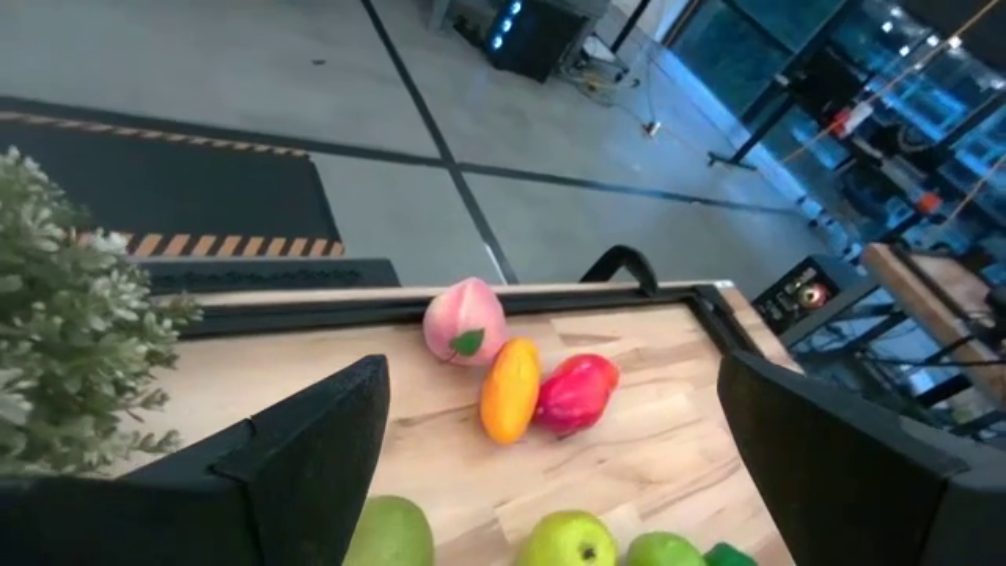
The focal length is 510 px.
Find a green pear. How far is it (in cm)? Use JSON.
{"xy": [571, 541], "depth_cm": 36.7}
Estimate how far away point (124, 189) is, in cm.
145.4
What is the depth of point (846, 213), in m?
4.429
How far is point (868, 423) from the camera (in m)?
0.071
